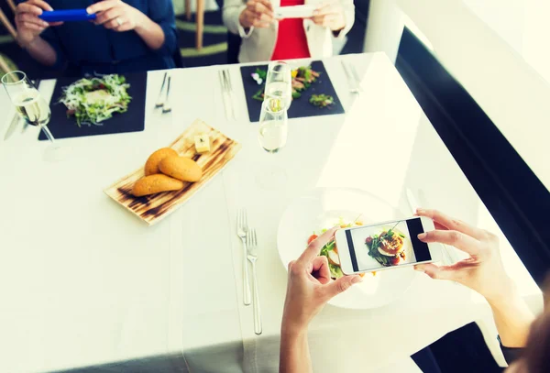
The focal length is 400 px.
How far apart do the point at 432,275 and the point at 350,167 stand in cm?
39

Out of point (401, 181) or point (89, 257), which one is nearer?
point (89, 257)

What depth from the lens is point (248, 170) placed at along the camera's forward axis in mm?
1073

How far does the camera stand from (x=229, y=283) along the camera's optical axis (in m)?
0.85

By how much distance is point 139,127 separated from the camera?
1.16m

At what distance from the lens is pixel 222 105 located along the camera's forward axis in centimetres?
124

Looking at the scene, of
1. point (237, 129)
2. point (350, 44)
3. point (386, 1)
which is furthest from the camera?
point (350, 44)

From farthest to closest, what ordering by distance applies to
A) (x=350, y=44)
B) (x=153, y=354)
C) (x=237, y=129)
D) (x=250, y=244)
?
(x=350, y=44) > (x=237, y=129) > (x=250, y=244) > (x=153, y=354)

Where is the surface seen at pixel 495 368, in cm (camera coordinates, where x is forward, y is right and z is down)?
(121, 66, 55)

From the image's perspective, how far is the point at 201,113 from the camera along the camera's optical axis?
3.98ft

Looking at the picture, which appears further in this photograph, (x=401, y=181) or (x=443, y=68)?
(x=443, y=68)

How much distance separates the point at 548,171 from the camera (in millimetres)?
1282

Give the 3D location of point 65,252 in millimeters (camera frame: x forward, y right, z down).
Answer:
(890, -462, 145)

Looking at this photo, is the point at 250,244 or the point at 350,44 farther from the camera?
the point at 350,44

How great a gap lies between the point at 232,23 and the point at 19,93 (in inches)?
33.5

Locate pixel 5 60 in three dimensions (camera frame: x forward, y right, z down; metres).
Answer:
(2.50, -1.66, -0.78)

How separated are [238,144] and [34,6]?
0.76 m

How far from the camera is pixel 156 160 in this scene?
100cm

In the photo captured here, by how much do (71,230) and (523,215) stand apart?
171 cm

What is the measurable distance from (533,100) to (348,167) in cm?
66

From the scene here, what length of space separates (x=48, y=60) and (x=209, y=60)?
1237mm

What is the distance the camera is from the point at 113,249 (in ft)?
2.93

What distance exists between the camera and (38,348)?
0.76 m
